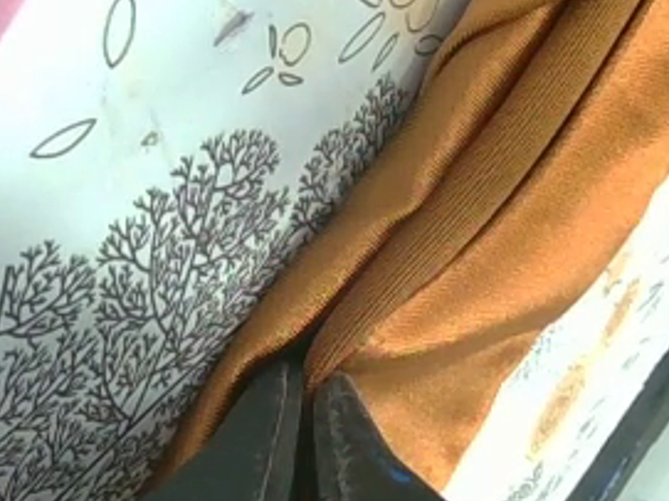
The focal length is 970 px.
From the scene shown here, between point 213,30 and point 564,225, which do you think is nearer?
point 213,30

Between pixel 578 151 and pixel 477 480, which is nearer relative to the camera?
pixel 578 151

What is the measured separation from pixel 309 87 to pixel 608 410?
0.315 m

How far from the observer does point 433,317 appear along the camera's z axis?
0.158m

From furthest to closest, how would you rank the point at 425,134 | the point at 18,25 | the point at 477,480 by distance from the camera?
the point at 477,480 → the point at 425,134 → the point at 18,25

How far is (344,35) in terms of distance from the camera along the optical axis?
128 millimetres

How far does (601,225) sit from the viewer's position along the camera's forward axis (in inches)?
7.27

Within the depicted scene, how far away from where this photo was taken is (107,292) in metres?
0.112

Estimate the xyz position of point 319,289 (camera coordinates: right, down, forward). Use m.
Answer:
(-0.002, 0.006, 0.140)

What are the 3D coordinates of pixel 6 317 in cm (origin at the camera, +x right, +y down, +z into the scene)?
(-3.5, 0.7, 10.1)

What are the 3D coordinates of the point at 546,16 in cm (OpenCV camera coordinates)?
(3.2, -3.5, 14.7)

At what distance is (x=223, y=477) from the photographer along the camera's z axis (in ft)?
0.319

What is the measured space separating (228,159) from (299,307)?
0.028 m

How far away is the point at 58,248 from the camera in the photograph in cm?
10.3

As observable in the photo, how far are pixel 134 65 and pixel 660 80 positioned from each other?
0.353ft

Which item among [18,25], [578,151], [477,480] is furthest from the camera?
[477,480]

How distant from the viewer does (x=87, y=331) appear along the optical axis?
113 millimetres

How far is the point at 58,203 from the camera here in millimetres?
100

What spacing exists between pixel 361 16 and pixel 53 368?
61mm

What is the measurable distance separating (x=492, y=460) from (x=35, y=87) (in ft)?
0.745

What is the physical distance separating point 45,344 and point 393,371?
0.066 metres

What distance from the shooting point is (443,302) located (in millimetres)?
158
